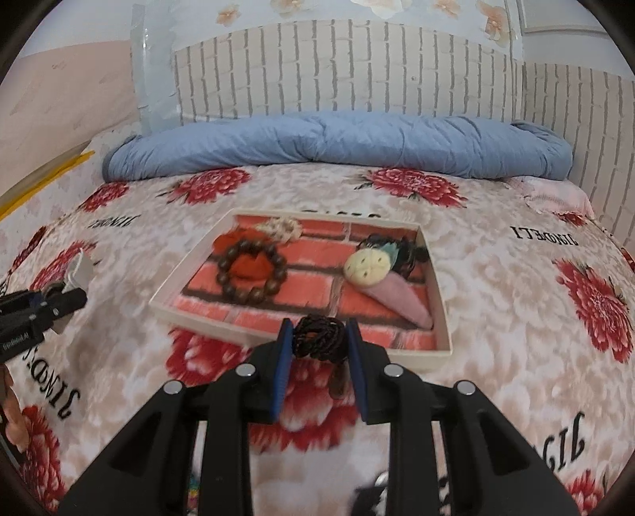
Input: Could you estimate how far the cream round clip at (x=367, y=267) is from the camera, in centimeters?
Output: around 27.6 centimeters
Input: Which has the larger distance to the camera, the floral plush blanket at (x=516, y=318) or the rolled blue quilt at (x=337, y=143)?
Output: the rolled blue quilt
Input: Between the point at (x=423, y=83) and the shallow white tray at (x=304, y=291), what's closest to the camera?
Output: the shallow white tray at (x=304, y=291)
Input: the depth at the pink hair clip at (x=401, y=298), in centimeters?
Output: around 26.2 centimeters
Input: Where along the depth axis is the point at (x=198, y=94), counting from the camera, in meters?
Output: around 0.922 meters
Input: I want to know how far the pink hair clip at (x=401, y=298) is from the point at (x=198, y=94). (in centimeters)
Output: around 131.2 centimeters
